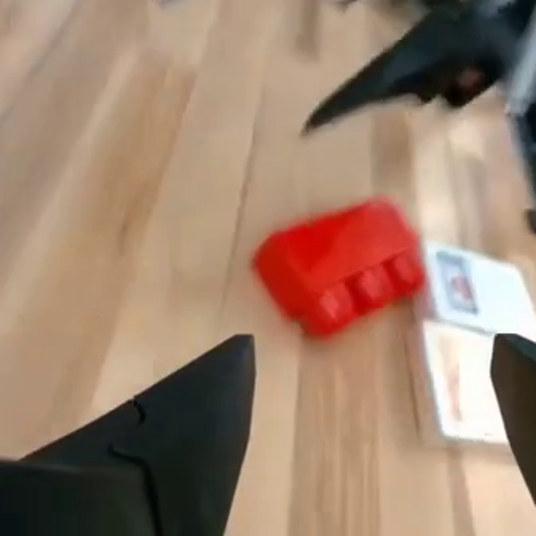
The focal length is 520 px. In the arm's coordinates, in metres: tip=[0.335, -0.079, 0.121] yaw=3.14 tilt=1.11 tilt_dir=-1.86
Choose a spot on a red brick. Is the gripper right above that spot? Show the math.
Red brick: at (340, 267)
Going straight down, the gripper lands at: (193, 508)
Offset right in the picture ≈ 0.047 m
Offset up in the picture ≈ 0.115 m
Picture right, in the arm's axes = (cos(yaw), sin(yaw)) = (cos(3.14), sin(3.14)) = (-1.000, 0.002)
Picture up, in the arm's axes = (-sin(yaw), cos(yaw)) = (-0.002, -1.000)
Move = offset right × picture right + offset up × picture up = 0.047 × (-1.000, 0.002) + 0.115 × (-0.002, -1.000) = (-0.047, -0.115) m
New position = tip + move = (0.335, -0.079) + (-0.047, -0.115) = (0.288, -0.194) m
Distance to move = √((-0.047)² + (-0.115)²) = 0.124 m
Lined up (within 0.02 m)? 0.124 ≥ 0.02, so no
